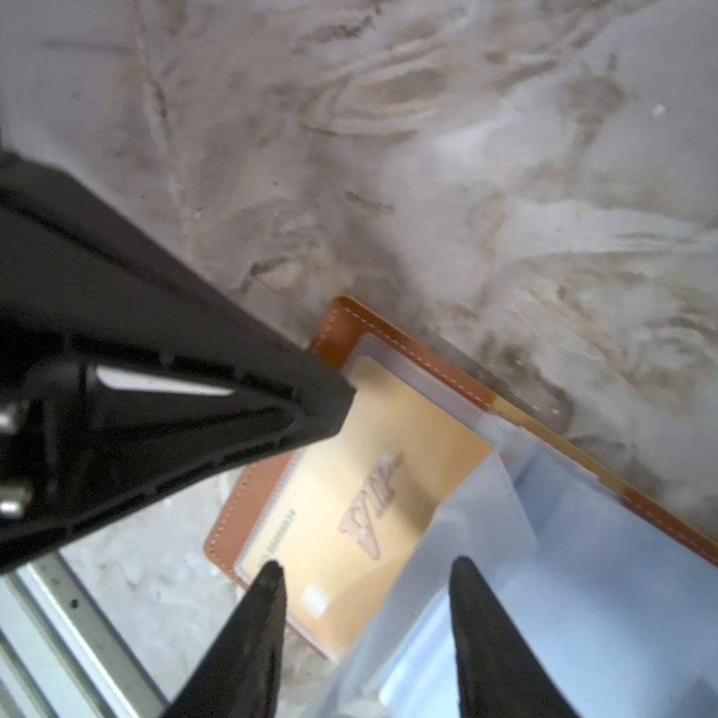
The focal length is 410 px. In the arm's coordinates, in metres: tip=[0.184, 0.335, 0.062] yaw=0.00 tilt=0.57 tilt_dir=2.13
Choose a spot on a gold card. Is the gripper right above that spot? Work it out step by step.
Gold card: pixel (362, 492)
Where the gripper would land: (402, 517)
Offset right in the image ≈ -0.013 m
Offset up in the image ≈ 0.006 m
Image right, in the arm's axes = (cos(yaw), sin(yaw)) = (cos(0.00), sin(0.00)) = (1.000, 0.000)
Image up, in the arm's axes = (-sin(yaw), cos(yaw)) = (0.000, 1.000)
Move = offset right × image right + offset up × image up = -0.013 × (1.000, 0.000) + 0.006 × (0.000, 1.000) = (-0.013, 0.006) m
Goal = tip + move = (0.184, 0.335) + (-0.013, 0.006) = (0.171, 0.341) m
Distance to move = √((-0.013)² + 0.006²) = 0.014 m
Lined up (within 0.02 m)? 0.014 < 0.02, so yes
